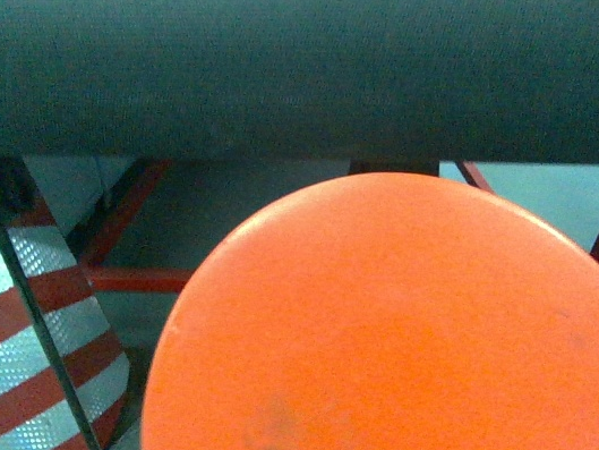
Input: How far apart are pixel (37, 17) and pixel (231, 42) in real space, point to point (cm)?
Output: around 8.7 centimeters
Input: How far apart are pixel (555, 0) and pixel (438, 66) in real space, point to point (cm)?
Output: around 6.2 centimeters
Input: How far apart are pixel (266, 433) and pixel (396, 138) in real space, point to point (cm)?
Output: around 17.5 centimeters
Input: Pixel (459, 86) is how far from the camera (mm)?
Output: around 206 millimeters
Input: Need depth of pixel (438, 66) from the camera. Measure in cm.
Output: around 20.3 centimeters
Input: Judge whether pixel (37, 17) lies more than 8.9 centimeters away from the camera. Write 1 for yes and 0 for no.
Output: 1
